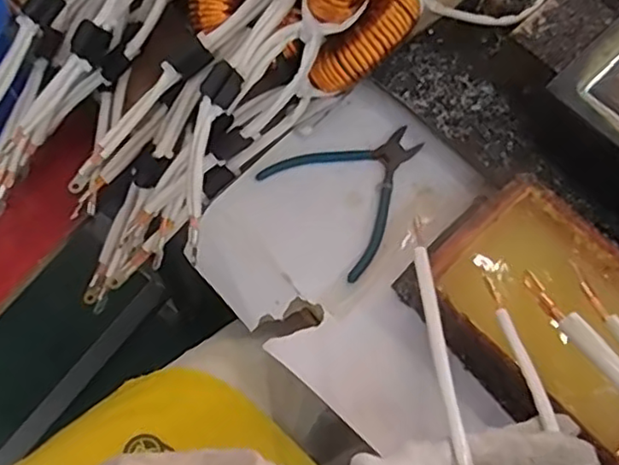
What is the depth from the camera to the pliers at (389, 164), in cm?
57.0
